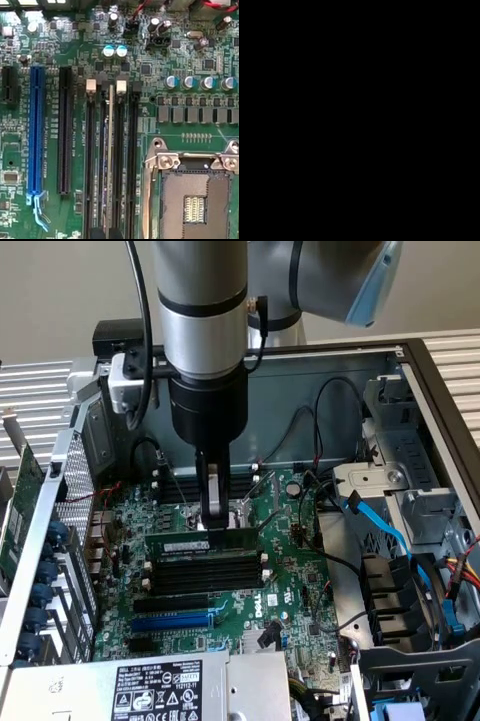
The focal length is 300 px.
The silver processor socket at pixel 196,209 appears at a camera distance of 22.3 centimetres.
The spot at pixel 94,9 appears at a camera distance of 21.9 centimetres.
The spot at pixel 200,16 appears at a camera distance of 21.8 centimetres.
